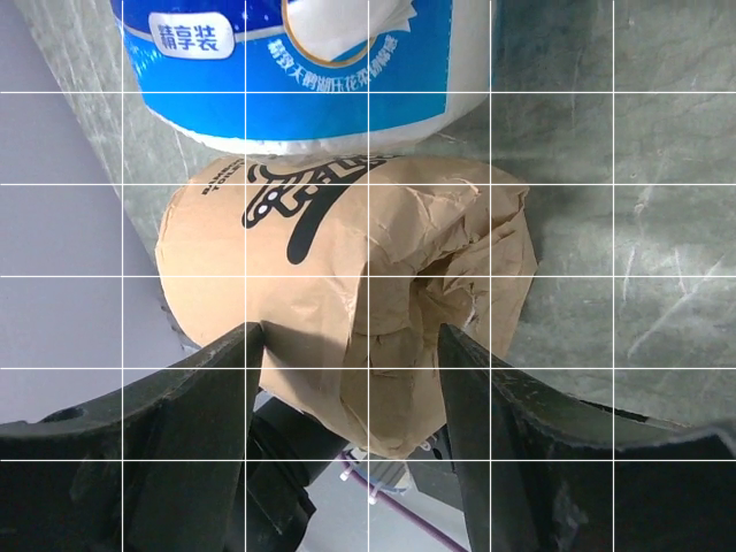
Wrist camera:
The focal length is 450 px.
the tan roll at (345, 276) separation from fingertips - 1.4 inches.
